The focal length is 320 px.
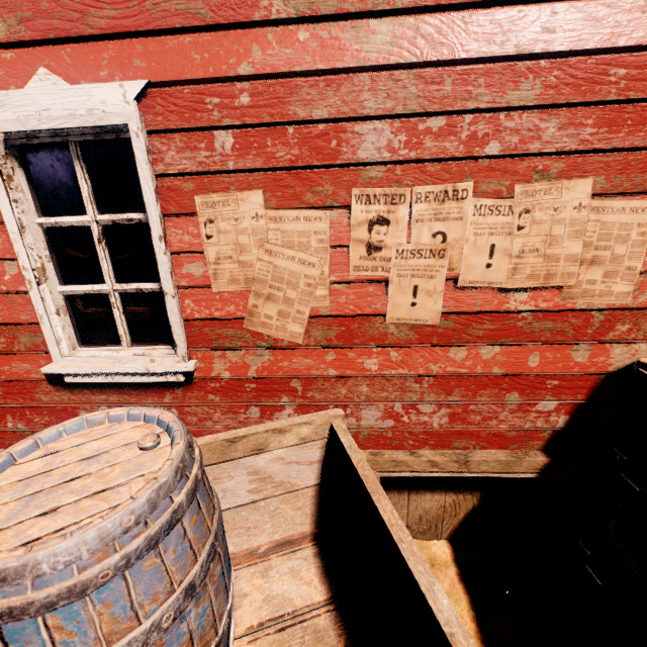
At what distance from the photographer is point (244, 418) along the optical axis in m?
2.32

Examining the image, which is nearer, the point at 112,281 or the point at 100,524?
the point at 100,524

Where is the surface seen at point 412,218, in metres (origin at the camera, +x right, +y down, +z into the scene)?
(0.50, -0.58, 1.80)

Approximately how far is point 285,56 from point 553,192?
1550mm

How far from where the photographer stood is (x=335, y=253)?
192cm

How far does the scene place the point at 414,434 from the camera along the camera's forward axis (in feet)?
7.54

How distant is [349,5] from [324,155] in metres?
0.64

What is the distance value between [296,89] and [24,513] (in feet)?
6.50

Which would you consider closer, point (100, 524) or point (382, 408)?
point (100, 524)

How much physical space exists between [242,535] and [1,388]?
2133 mm

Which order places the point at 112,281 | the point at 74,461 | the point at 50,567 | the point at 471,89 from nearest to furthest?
the point at 50,567, the point at 74,461, the point at 471,89, the point at 112,281

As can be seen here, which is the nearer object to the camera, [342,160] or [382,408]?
[342,160]

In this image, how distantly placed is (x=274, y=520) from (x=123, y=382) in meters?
1.43

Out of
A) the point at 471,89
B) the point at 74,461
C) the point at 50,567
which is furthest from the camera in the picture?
the point at 471,89

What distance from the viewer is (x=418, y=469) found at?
2.26 m

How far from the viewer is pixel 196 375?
7.29ft

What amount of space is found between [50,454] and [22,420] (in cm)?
198

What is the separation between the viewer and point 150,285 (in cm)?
209

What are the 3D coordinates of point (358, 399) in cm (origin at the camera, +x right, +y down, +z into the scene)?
(24, 52, 221)

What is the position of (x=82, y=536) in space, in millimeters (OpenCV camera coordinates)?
(-547, 483, 734)

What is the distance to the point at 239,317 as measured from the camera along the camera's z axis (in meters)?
2.07

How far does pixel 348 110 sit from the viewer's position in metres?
1.66

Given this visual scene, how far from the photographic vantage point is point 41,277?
81.1 inches
